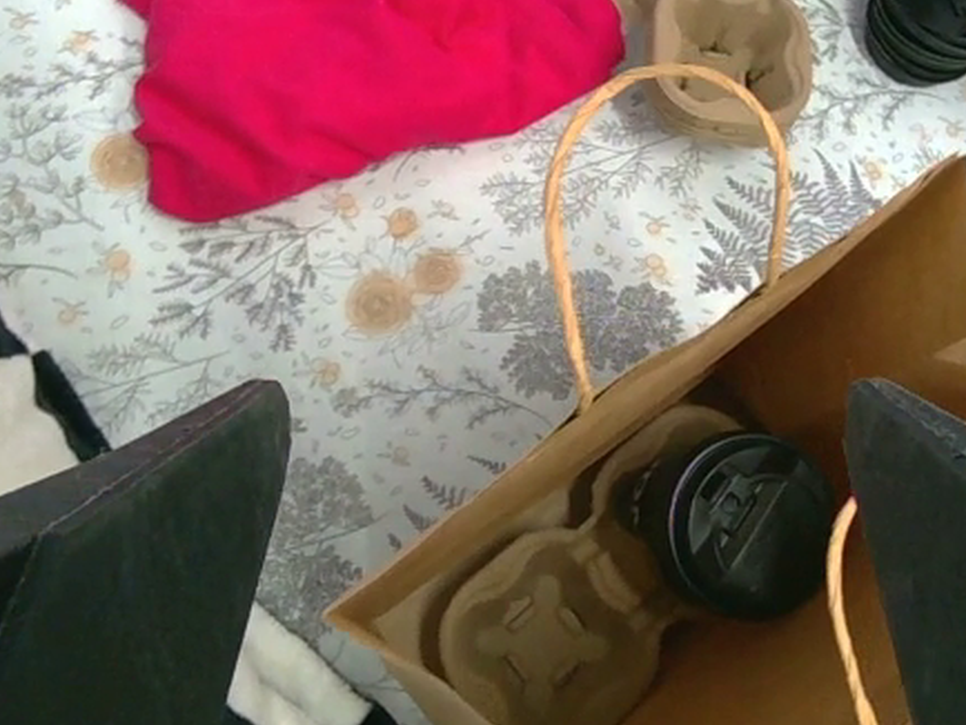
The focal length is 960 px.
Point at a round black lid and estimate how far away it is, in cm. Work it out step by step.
Pixel: (755, 501)
Edge pixels: (735, 618), (763, 437)
Apparent span = sqrt((763 - 735)**2 + (618 - 437)**2) = 183 px
True span ~ 8.5 cm
Distance = focal length * true span / apparent span = 960 * 8.5 / 183 = 44.6 cm
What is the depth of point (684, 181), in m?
0.659
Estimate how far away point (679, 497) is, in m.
0.454
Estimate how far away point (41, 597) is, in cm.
8.0
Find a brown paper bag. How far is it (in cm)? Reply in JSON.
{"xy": [884, 308], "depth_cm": 38.7}
